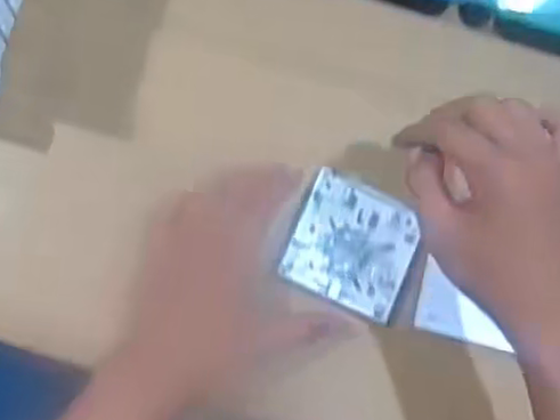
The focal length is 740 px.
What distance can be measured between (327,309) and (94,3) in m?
0.295

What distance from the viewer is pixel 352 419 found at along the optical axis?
511mm

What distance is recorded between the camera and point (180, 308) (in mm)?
507

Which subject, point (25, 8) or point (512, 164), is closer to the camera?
point (512, 164)

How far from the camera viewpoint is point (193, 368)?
0.499m

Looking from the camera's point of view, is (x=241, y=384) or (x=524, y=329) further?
(x=241, y=384)

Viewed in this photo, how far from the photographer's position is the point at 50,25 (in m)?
0.558

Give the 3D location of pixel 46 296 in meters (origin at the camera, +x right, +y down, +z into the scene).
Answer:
(-0.181, 0.067, 0.557)

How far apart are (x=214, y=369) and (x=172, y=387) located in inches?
1.23

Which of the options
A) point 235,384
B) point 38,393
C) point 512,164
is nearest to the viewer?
point 512,164

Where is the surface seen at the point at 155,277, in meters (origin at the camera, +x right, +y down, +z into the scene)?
(-0.086, 0.047, 0.505)

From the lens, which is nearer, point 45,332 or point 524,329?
point 524,329

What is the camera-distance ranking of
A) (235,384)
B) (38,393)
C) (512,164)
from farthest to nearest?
(38,393) → (235,384) → (512,164)

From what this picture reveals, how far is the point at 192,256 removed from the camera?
51.7 cm

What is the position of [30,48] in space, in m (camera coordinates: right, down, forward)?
(-0.192, -0.124, 0.555)

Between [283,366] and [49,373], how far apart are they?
186mm

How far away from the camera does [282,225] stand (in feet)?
1.761

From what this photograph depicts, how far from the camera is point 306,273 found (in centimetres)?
53.4

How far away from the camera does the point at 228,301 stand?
0.516 metres

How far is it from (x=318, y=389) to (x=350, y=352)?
37mm

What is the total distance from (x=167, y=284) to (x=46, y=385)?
139 millimetres

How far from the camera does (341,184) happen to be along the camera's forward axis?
0.557 m

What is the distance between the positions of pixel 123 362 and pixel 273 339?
104 millimetres
